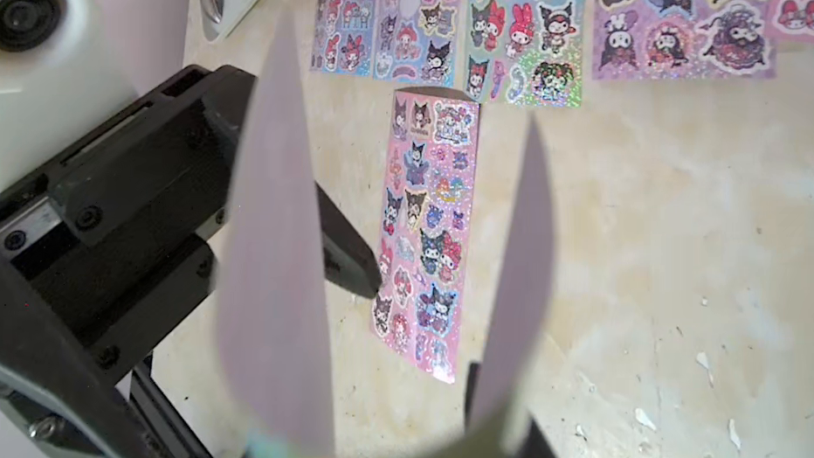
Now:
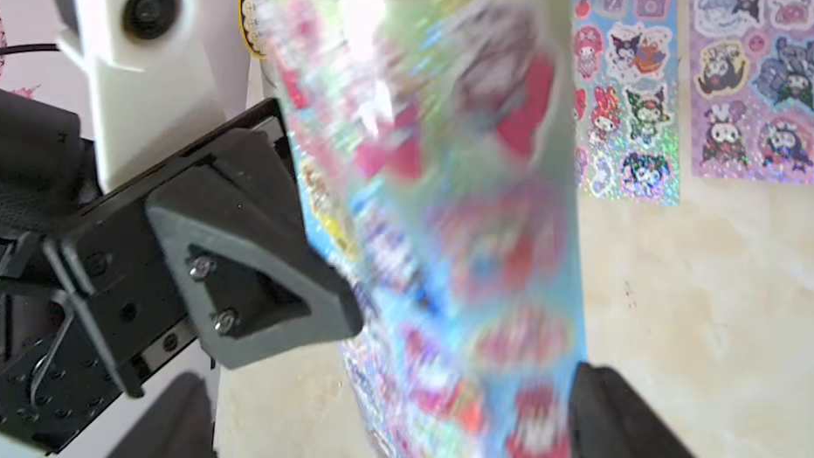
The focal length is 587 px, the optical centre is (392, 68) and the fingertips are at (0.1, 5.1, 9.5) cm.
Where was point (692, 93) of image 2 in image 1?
[595, 7]
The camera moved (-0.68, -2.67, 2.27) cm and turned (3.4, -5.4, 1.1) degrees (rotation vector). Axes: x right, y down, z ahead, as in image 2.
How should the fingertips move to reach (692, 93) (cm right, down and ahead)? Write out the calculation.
In image 1: (595, 7)
Lens distortion: small, but non-square pixels can throw off triangulation
Depth ≈ 28.9 cm
Right of the camera = (x - centre x) × depth / focal length = (692 - 392) × 28.9 / 587 = 14.8 cm
Down from the camera = (y - centre y) × depth / focal length = (93 - 68) × 28.9 / 587 = 1.2 cm
Offset = (right, down, depth) - fingertips = (14.8, 1.2, 28.9) - (0.1, 5.1, 9.5) = (14.7, -3.9, 19.4) cm
Would the fingertips close on that exact spot? no
